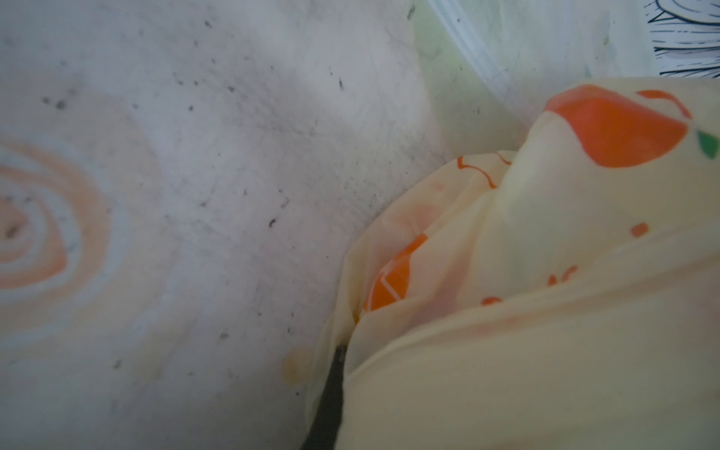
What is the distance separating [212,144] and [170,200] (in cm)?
1.9

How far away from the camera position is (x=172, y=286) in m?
0.071

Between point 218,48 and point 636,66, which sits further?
point 636,66

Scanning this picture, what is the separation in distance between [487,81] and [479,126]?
2.6cm

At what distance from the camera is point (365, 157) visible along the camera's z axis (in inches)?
4.06

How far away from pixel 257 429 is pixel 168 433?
25mm

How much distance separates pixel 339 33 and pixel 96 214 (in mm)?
95

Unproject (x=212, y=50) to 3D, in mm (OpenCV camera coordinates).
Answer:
(-42, -47, 76)

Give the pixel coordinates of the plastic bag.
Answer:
[546, 351]

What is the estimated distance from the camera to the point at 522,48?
163 mm

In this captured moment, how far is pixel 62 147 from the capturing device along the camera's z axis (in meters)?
0.060

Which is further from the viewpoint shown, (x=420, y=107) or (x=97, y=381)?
(x=420, y=107)

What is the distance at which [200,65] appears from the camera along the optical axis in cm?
7.4

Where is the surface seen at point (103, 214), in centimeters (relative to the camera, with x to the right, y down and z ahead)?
(-6.3, -0.1, 6.4)

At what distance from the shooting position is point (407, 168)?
0.114m

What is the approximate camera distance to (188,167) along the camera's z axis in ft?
0.240

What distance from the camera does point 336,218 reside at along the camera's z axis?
0.318ft

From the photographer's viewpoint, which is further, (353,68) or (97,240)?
(353,68)
